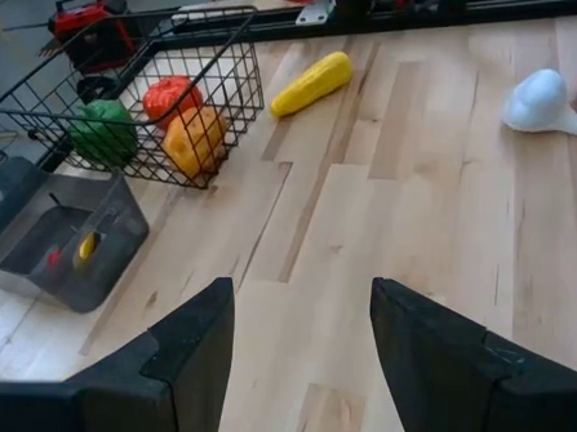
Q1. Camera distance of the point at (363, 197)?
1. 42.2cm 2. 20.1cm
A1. 1

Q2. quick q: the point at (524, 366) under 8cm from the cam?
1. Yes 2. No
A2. 1

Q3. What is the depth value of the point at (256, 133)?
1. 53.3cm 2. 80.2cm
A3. 1

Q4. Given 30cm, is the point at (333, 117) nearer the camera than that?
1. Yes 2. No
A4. 2

